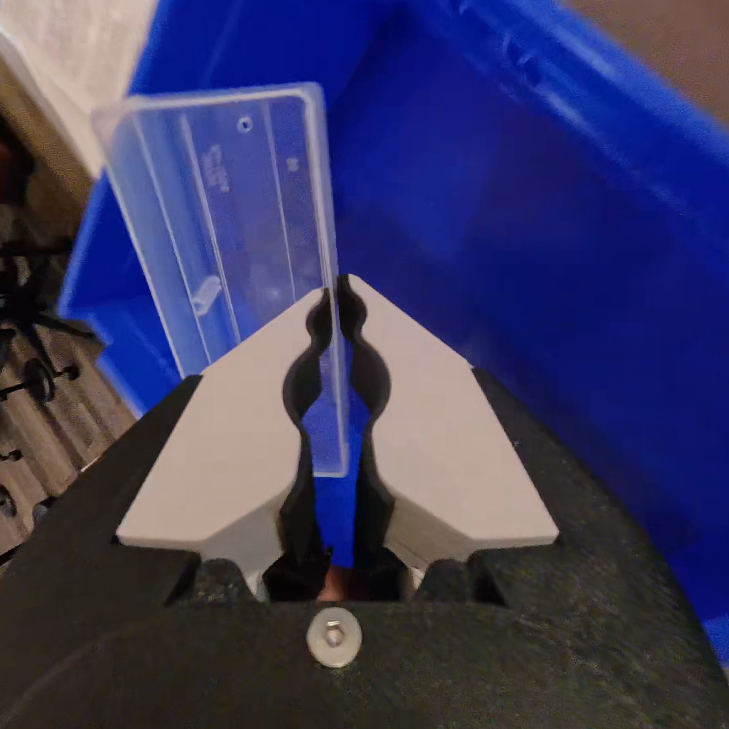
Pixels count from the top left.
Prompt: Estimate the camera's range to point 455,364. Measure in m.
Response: Point 455,364 sits about 0.100 meters away.

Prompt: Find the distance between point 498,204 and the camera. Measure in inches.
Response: 8.0 inches from the camera.

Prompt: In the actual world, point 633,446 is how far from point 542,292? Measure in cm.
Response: Close to 8.0 centimeters.

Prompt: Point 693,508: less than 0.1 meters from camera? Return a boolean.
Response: false

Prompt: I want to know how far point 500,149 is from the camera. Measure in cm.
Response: Around 19.6 centimeters.

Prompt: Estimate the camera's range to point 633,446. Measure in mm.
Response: Maybe 213 millimeters.

